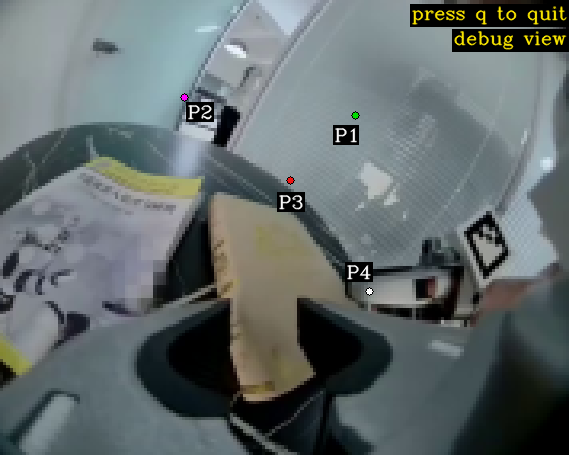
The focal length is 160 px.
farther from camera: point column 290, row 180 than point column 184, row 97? no
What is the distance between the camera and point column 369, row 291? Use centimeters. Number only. 14.2
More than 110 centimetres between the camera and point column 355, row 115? no
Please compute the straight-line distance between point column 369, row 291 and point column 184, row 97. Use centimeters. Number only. 176.4
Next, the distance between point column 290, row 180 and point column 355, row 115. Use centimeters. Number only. 36.9
